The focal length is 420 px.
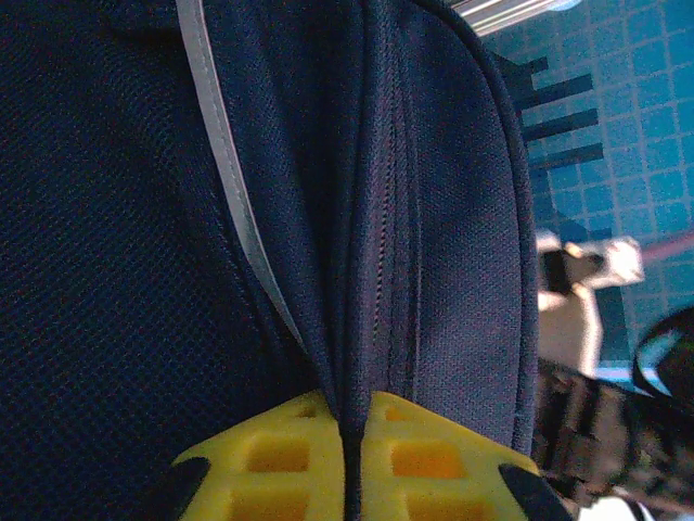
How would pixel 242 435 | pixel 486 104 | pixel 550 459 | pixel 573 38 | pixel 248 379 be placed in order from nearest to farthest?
pixel 242 435, pixel 248 379, pixel 486 104, pixel 550 459, pixel 573 38

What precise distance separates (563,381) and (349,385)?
0.14 m

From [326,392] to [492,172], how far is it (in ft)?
0.24

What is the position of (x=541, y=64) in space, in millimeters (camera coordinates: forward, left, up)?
(540, -252, 252)

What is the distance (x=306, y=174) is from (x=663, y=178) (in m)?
0.57

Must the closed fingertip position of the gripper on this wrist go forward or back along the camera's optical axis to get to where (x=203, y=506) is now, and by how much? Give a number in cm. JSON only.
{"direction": "back", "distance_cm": 4.0}

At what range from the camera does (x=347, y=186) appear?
8.6cm

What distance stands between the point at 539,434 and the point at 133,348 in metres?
0.17

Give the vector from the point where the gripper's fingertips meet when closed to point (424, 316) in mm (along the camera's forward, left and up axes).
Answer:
(6, -17, 21)

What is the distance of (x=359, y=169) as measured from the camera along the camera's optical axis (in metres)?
0.09

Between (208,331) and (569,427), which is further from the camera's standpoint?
(569,427)

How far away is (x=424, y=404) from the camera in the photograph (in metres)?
0.10

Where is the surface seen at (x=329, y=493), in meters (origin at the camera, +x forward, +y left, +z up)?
(0.056, 0.002, -0.031)

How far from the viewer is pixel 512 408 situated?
0.11 m

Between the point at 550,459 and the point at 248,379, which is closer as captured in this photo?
the point at 248,379

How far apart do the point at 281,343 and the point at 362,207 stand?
34 mm

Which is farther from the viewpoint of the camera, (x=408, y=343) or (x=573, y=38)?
(x=573, y=38)

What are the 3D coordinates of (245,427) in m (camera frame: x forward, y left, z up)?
(0.072, 0.017, -0.029)

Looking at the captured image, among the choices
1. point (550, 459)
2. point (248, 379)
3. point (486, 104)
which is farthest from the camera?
point (550, 459)

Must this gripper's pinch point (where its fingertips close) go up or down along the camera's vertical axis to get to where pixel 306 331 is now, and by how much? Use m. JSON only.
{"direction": "up", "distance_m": 0.021}

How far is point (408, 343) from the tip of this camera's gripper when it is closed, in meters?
0.02

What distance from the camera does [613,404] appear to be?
0.19m

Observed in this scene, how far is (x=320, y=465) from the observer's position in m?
0.06

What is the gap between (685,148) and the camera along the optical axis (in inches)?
19.08

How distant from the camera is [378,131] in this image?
8.8 centimetres

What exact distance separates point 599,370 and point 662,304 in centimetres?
11.8

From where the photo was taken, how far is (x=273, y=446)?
2.79 inches
